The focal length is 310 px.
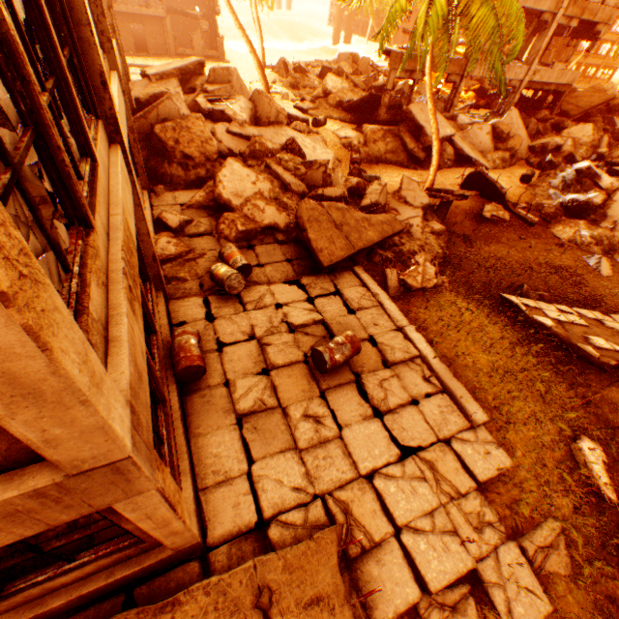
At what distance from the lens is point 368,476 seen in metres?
5.21

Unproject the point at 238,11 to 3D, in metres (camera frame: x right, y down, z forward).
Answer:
(-16.22, -68.09, 70.62)

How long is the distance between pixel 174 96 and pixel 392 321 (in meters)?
10.0

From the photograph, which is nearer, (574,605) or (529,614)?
(529,614)

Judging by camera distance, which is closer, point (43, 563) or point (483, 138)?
point (43, 563)

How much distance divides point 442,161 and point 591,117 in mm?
18839

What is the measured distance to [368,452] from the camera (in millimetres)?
5387

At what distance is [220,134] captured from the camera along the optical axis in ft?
38.3

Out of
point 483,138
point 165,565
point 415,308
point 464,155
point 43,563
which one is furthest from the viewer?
point 483,138

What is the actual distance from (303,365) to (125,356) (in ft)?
14.7

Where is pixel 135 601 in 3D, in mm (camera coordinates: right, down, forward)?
(-2131, 3579, 3799)

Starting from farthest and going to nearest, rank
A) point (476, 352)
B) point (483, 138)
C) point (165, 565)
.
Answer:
point (483, 138) → point (476, 352) → point (165, 565)

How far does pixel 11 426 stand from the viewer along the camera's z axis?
1276mm

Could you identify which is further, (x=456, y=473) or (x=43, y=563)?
(x=456, y=473)

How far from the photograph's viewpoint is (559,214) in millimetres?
13883

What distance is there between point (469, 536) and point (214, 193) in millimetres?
10223

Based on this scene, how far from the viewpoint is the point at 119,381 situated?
2115mm

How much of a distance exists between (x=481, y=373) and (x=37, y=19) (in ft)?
28.1

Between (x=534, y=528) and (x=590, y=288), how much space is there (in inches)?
381

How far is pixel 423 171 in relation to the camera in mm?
16109

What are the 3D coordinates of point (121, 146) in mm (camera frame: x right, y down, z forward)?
(-2942, -2548, 4840)

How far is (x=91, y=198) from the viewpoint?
116 inches

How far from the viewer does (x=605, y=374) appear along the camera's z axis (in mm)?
8102
